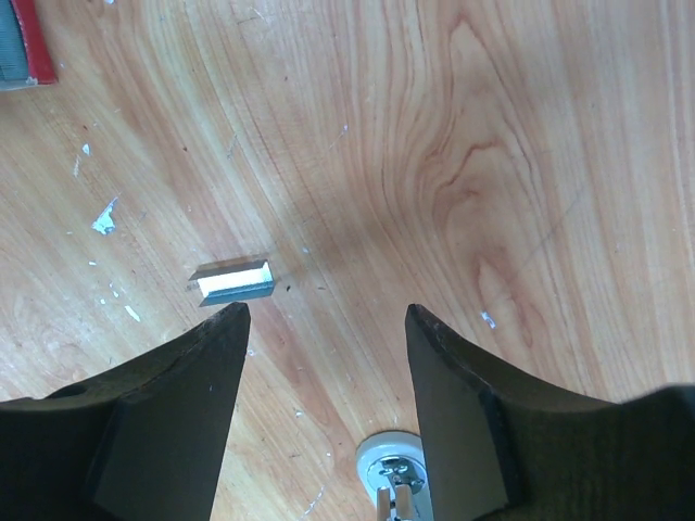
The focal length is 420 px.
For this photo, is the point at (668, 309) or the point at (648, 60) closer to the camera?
The point at (648, 60)
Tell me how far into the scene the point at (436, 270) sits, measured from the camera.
16.7 centimetres
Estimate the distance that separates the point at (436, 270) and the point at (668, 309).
9.5 centimetres
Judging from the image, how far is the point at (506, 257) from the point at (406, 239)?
4.0 centimetres
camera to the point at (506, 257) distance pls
16.3 centimetres
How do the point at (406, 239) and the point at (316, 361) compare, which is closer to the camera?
The point at (406, 239)
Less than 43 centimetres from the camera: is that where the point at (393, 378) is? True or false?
True
